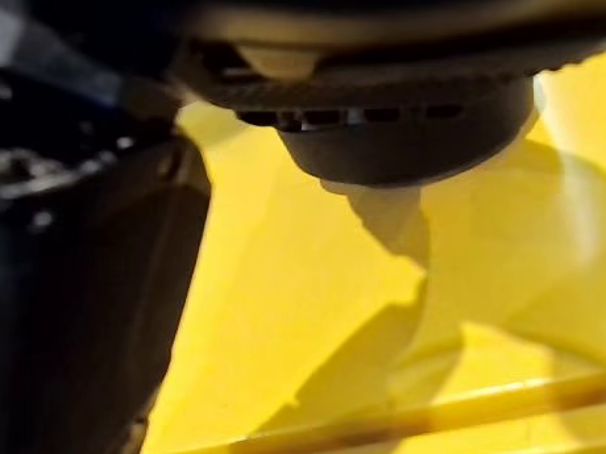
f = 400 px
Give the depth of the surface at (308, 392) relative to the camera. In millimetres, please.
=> 138 mm
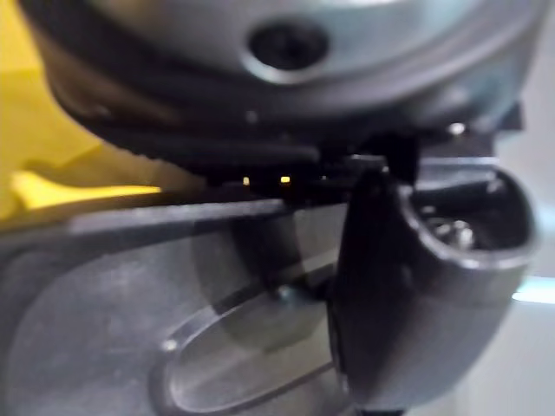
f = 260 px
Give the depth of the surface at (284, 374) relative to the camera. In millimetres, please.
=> 110 mm
